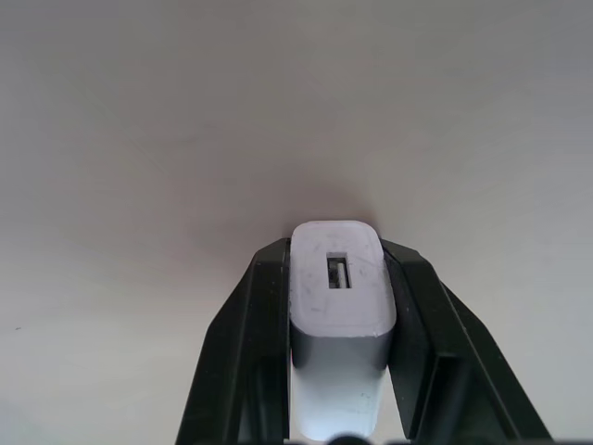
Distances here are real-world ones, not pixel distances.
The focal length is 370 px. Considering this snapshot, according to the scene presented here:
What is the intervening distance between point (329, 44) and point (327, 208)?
4.0 cm

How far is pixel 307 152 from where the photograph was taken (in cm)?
8.8

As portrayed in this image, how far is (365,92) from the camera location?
0.081 meters

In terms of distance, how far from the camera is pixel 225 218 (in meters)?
0.100

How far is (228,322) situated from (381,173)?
51 mm

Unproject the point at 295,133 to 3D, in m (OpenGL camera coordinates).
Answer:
(0.000, 0.021, -0.086)

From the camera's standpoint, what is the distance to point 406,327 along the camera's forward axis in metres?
0.072

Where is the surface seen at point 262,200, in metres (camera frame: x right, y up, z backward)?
(-0.009, 0.006, -0.096)

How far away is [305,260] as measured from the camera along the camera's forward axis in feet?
0.285

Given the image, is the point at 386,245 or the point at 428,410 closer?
the point at 428,410

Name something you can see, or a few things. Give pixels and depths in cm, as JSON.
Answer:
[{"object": "charger", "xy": [335, 306], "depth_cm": 7.7}]

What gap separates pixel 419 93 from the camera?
8.1 centimetres

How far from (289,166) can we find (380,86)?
2.8cm

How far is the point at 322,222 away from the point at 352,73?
0.036 m

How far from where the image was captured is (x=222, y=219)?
0.100m

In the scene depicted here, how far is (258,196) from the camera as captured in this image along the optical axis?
95mm
